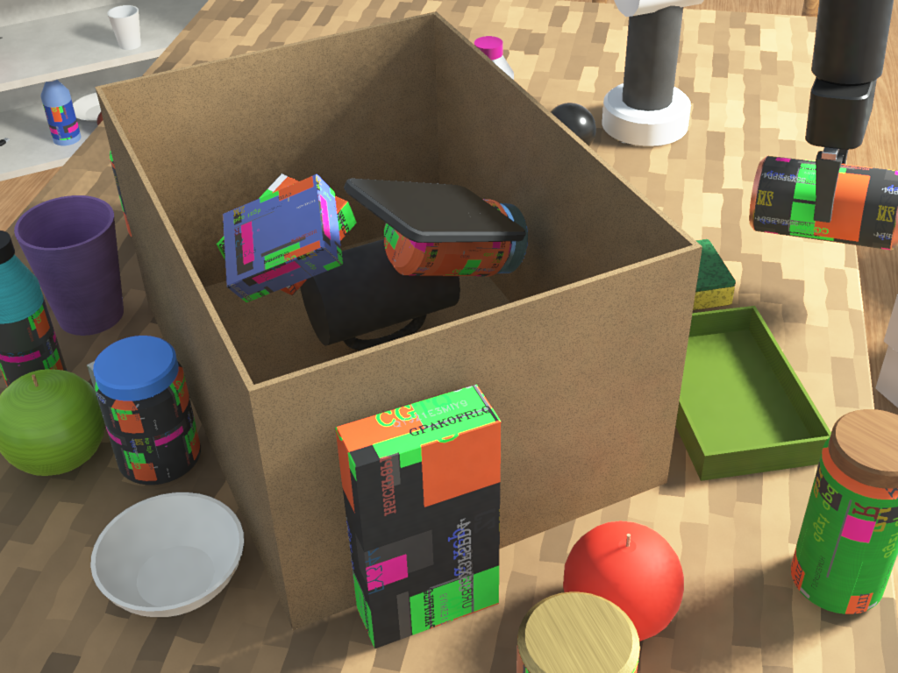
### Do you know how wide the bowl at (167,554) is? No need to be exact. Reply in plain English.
Just about 101 millimetres.

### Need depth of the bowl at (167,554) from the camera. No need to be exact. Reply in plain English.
It's 813 millimetres away.

